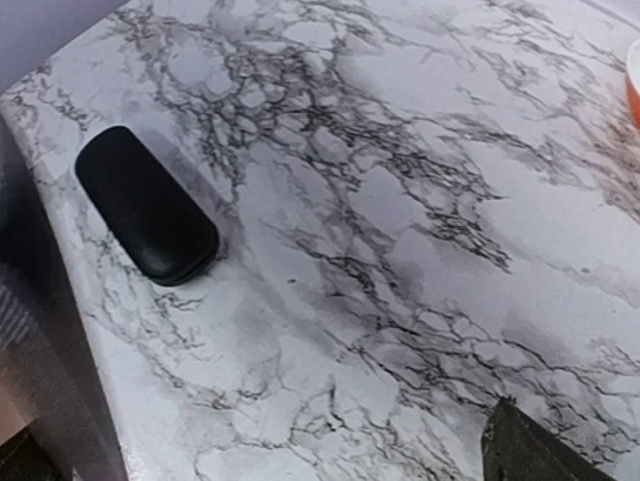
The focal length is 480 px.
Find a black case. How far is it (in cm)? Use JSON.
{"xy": [164, 230], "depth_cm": 31.9}
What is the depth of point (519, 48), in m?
0.38
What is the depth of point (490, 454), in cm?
8.9
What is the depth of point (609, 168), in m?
0.30
